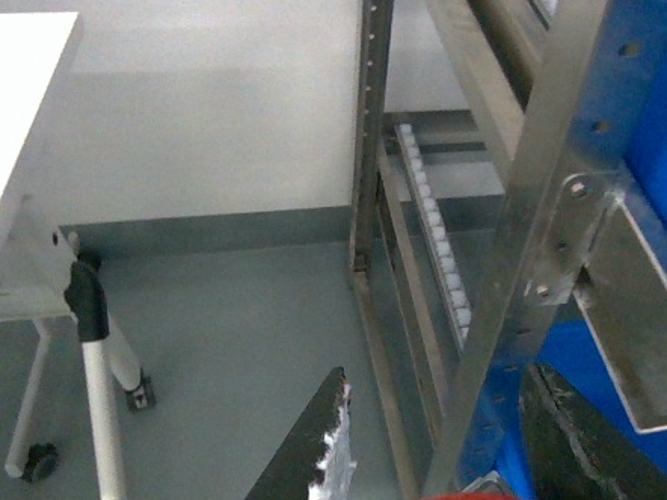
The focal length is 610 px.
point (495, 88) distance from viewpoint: 50.9 cm
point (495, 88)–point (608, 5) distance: 20.1 cm
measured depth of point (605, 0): 30.9 cm
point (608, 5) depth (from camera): 30.9 cm
